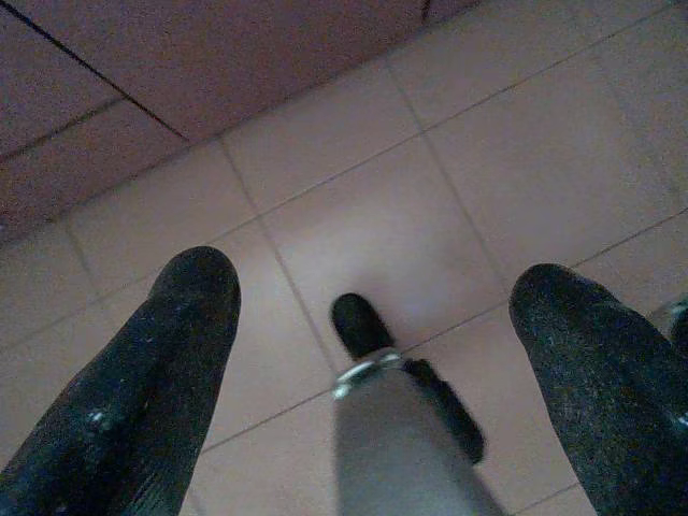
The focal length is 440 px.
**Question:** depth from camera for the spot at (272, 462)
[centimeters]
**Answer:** 67 cm, roughly.

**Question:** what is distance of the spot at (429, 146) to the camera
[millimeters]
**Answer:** About 675 mm from the camera.

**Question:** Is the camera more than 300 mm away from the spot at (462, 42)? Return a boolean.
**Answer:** true

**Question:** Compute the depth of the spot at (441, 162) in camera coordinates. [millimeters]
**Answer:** Roughly 674 mm from the viewpoint.

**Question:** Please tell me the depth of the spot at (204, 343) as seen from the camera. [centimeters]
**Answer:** Roughly 8 cm.

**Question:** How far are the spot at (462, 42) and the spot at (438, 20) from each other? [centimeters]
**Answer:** I'd say 5 cm.

